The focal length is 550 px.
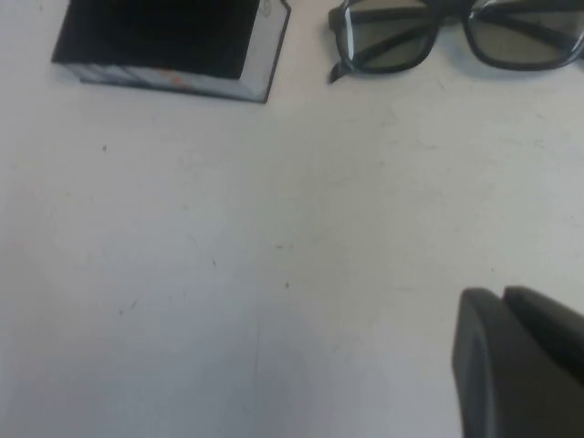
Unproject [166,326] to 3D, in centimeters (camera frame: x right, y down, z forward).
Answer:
(-8.6, 6.6, 38.4)

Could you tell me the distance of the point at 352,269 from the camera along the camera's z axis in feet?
1.12

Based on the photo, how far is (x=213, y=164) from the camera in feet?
1.29

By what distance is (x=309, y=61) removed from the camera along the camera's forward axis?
0.38 meters

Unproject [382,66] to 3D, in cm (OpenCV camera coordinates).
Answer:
(5.9, -10.6, 35.6)

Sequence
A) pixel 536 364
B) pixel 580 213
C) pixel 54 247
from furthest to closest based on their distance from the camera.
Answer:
pixel 54 247
pixel 580 213
pixel 536 364

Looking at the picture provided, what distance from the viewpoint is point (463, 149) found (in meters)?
0.34

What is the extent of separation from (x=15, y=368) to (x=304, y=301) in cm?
24.5

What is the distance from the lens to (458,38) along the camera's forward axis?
0.35 metres

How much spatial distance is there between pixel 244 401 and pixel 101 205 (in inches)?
7.41

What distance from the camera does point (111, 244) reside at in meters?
0.42

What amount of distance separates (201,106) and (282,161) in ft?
0.27

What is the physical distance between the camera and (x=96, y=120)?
0.45 meters

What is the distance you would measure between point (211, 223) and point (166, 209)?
0.129ft

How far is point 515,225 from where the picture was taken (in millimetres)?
322

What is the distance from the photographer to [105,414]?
1.275 ft

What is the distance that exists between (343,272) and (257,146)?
10.9 cm

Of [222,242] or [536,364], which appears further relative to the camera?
[222,242]

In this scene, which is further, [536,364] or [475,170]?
[475,170]

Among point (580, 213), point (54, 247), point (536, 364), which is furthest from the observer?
point (54, 247)

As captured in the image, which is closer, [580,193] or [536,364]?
[536,364]

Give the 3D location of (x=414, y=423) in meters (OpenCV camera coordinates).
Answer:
(0.070, 0.108, 0.312)

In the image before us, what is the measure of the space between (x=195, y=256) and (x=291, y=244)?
2.86 inches
